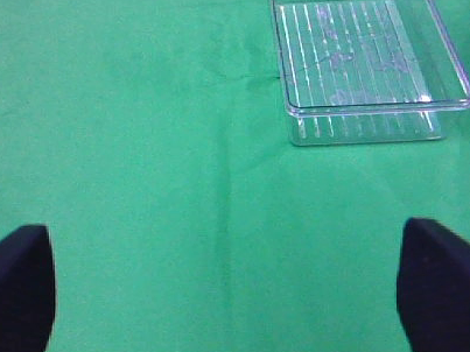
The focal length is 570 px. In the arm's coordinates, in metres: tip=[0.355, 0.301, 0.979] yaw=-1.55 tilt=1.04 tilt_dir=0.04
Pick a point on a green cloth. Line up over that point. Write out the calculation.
Green cloth: at (84, 89)
Going straight down, the gripper lands: below the picture
Gap right in the picture ≈ -0.118 m
Gap up in the picture ≈ 0.270 m
Picture right, in the arm's axes = (cos(yaw), sin(yaw)) = (cos(-1.55), sin(-1.55)) = (0.021, -1.000)
Picture up, in the arm's axes = (-sin(yaw), cos(yaw)) = (1.000, 0.021)
Move = gap right × picture right + gap up × picture up = -0.118 × (0.021, -1.000) + 0.270 × (1.000, 0.021) = (0.268, 0.124) m
Goal = tip + move = (0.355, 0.301) + (0.268, 0.124) = (0.623, 0.425) m
Length of the move = √(0.268² + 0.124²) = 0.295 m
Already lined up (within 0.02 m)? 0.295 ≥ 0.02, so no
